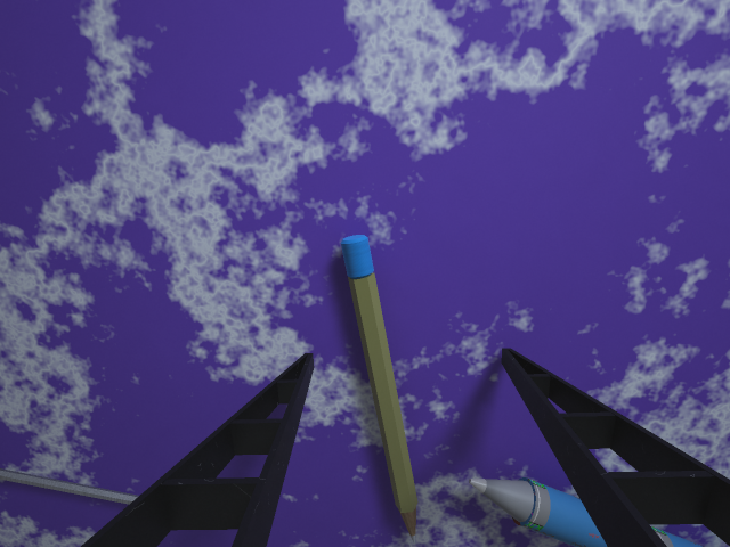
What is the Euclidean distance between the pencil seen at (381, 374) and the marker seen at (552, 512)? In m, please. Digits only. 0.087
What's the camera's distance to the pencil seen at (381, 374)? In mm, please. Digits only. 149
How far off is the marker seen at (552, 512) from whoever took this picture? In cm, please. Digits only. 15.6
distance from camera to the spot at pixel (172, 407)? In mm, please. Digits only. 169
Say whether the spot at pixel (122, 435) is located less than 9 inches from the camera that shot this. yep
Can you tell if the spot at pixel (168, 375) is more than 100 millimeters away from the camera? yep
